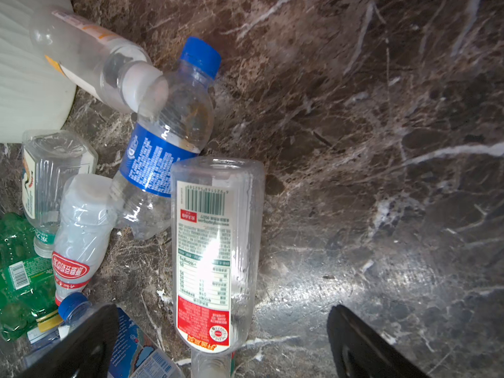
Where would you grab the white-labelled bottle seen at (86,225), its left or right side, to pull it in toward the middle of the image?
Right.
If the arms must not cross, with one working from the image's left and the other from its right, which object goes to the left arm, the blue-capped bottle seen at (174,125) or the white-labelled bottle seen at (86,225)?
The white-labelled bottle.
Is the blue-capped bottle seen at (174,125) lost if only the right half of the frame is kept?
Yes.
